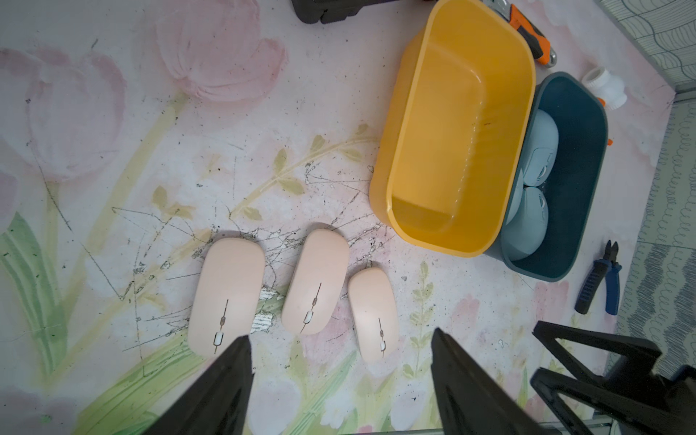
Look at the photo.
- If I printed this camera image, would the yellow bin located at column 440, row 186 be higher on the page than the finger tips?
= yes
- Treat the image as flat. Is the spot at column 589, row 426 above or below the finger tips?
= below
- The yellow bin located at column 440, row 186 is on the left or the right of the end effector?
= right
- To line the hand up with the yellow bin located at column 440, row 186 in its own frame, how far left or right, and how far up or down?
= 0.132 m to the right; 0.032 m down
